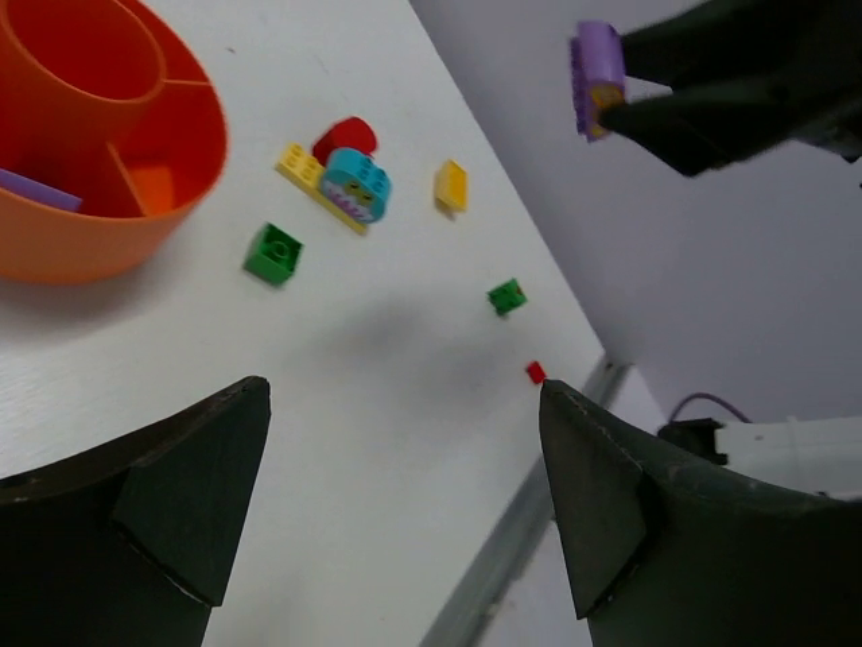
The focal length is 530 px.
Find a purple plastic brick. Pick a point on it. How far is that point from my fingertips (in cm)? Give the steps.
Where the fingertips would meet: at (401, 388), depth ≈ 14.9 cm
Purple plastic brick: at (597, 46), depth ≈ 24.4 cm
Ahead = object depth - fingertip depth = 24.4 - 14.9 = 9.5 cm
Right of the fingertips ≈ 8.8 cm
Down from the fingertips ≈ -14.8 cm
Total distance = √(ahead² + right² + down²) = √(9.5² + 8.8² + (-14.8)²) = 19.7 cm
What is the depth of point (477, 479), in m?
0.484
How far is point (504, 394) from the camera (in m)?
0.564
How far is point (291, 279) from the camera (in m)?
0.412
